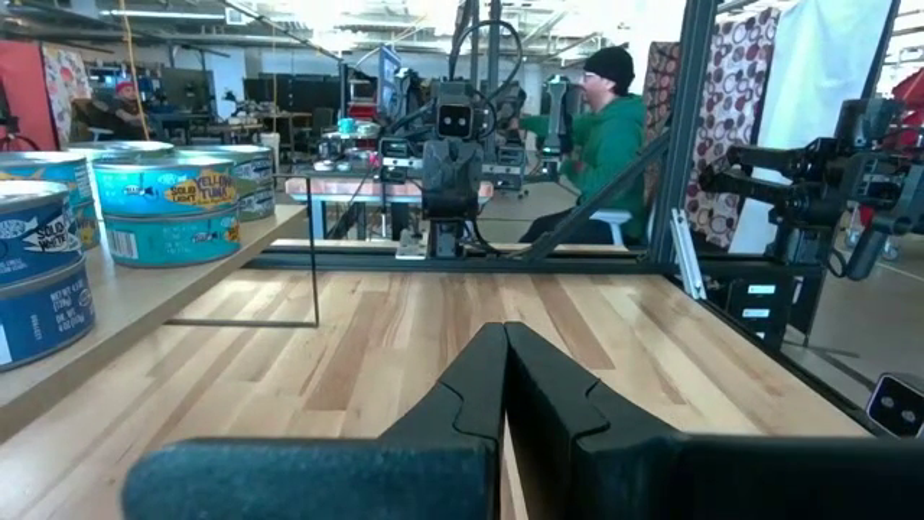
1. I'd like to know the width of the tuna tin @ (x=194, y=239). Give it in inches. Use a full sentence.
The span of the tuna tin @ (x=194, y=239) from edge to edge is 1.3 inches.
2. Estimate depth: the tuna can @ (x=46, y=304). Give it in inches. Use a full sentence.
The tuna can @ (x=46, y=304) has a depth from the camera of 7.6 inches.
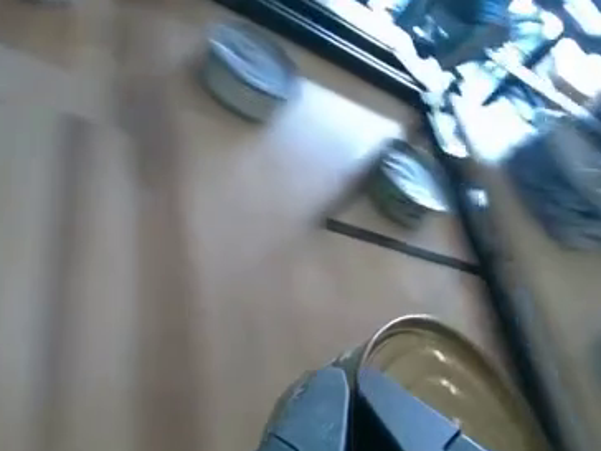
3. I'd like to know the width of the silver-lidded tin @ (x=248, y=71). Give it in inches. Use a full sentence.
The span of the silver-lidded tin @ (x=248, y=71) from edge to edge is 3.0 inches.
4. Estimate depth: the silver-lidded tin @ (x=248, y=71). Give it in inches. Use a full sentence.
The silver-lidded tin @ (x=248, y=71) has a depth from the camera of 17.0 inches.
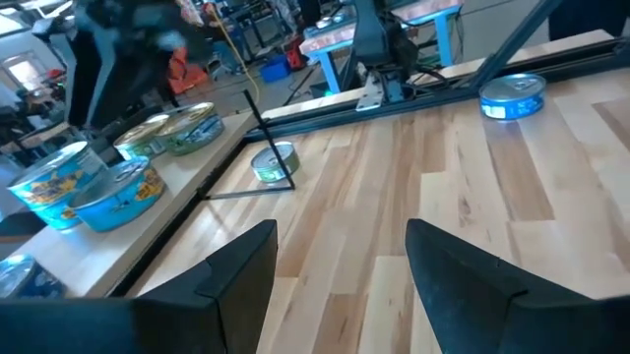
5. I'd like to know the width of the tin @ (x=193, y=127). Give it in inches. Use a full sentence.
The span of the tin @ (x=193, y=127) from edge to edge is 3.1 inches.
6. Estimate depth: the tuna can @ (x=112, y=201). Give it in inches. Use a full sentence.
The tuna can @ (x=112, y=201) has a depth from the camera of 11.6 inches.
